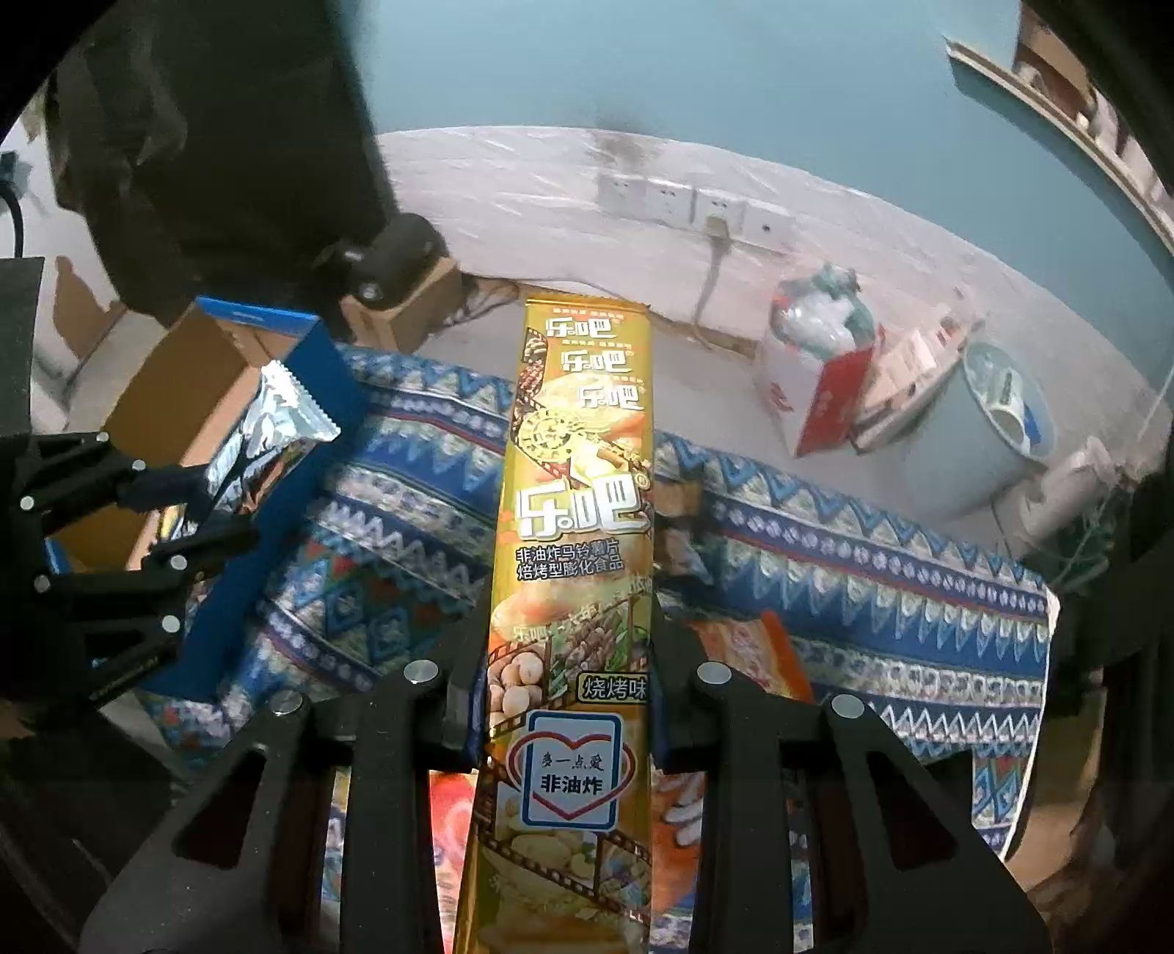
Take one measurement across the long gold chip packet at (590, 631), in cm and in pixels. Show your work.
Real size ≈ 3.2 cm
Opposite edges: (491, 622), (648, 637)
Apparent size = √((648 - 491)² + (637 - 622)²) = 158 px
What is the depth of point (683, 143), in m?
0.555
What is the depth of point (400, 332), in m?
0.866
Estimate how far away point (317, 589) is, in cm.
27.8
